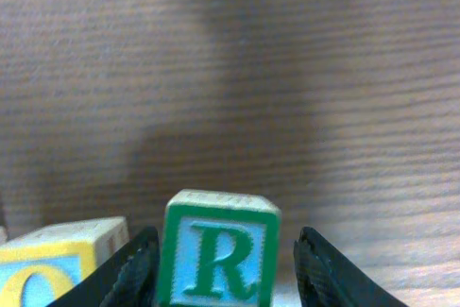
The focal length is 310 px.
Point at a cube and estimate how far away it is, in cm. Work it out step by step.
Pixel: (221, 228)
Opposite edges: (162, 246), (275, 255)
Span in pixels = √((275 − 162)² + (255 − 246)²) = 113 px
Actual span ≈ 2.9 cm
Distance from the camera = focal length × actual span ÷ span in pixels = 310 × 2.9 ÷ 113 = 8.0 cm
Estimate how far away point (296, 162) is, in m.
0.11
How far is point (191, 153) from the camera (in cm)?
11.0
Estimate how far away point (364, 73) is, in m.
0.12
